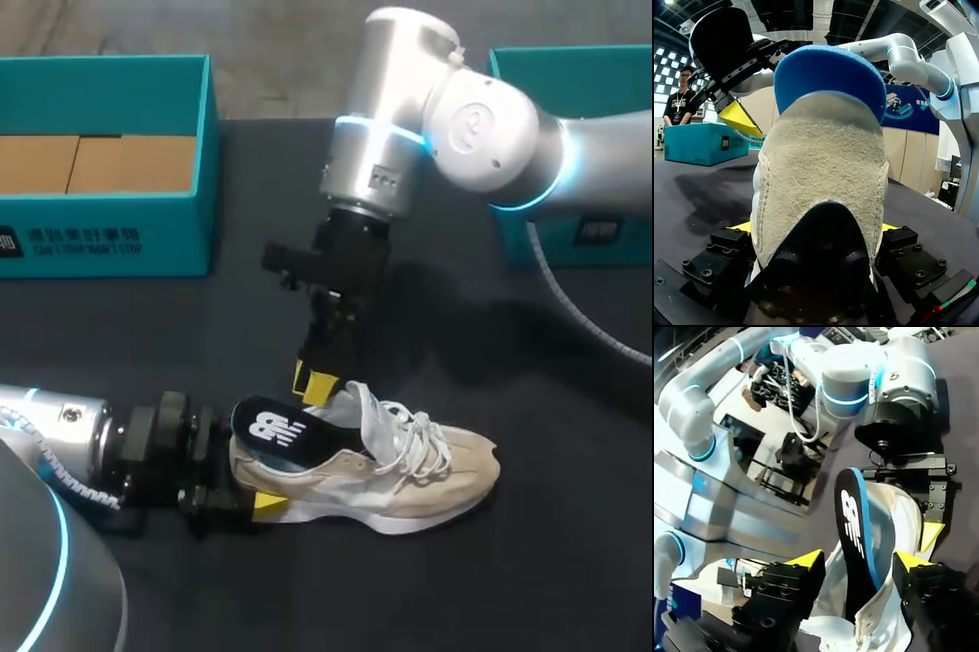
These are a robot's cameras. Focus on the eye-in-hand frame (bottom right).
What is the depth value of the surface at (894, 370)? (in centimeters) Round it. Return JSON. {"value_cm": 17}
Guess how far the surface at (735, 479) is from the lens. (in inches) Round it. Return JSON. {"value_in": 24}
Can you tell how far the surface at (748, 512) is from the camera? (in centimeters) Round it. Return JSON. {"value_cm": 66}
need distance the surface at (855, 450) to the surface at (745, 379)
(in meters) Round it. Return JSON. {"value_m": 3.23}
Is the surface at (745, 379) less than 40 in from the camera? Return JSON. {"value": false}
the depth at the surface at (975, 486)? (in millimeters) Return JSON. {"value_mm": 127}
